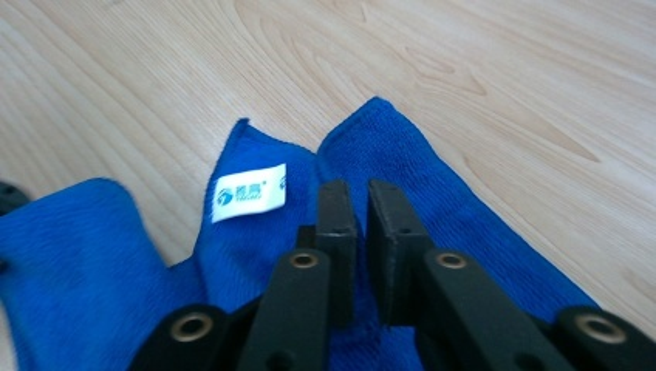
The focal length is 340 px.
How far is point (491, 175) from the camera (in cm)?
18.2
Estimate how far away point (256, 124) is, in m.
0.197
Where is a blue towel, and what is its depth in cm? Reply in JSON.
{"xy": [90, 289], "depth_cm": 11.2}
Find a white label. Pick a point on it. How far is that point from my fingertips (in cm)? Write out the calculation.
Where the fingertips would meet: pixel (353, 204), depth ≈ 11.2 cm
White label: pixel (249, 190), depth ≈ 14.1 cm
Ahead = object depth − fingertip depth = 14.1 − 11.2 = 2.9 cm
Right of the fingertips ≈ -4.1 cm
Down from the fingertips ≈ -0.4 cm
Distance = √(ahead² + right² + down²) = √(2.9² + (-4.1)² + (-0.4)²) = 5.0 cm
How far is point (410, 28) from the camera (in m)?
0.237
